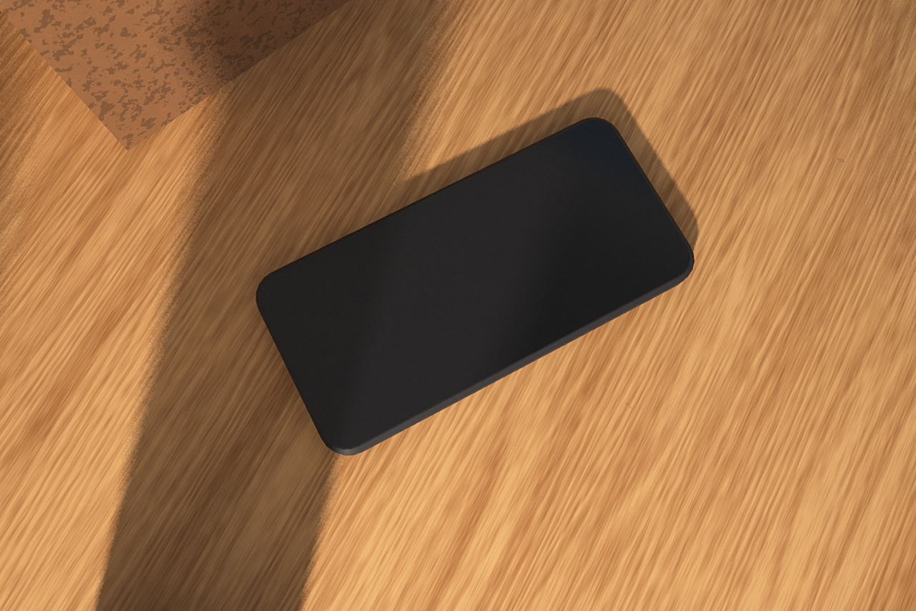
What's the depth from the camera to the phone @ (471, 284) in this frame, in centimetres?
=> About 27.5 cm.
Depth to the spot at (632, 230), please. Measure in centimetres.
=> Roughly 28.0 cm from the viewpoint.
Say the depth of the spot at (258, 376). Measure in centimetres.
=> 27.5 cm or so.
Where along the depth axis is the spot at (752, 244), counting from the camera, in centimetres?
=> It's about 28.8 cm away.
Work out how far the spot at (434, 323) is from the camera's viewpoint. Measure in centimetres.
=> I'd say 27.1 cm.
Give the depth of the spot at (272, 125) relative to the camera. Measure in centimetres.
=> The depth is 29.7 cm.
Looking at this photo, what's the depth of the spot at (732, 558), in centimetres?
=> I'd estimate 26.2 cm.
